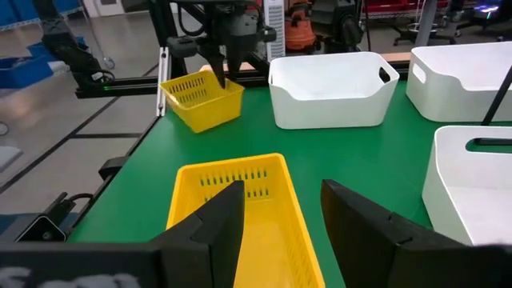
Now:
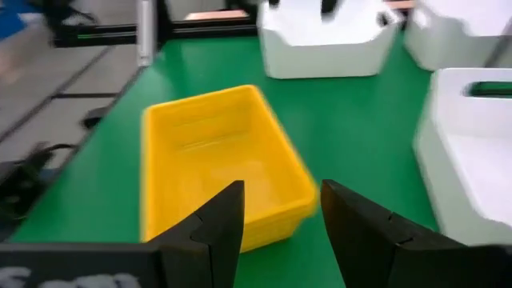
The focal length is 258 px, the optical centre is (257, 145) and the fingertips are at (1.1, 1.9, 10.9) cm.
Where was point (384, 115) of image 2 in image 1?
[390, 164]
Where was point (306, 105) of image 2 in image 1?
[314, 154]
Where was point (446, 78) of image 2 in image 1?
[443, 134]
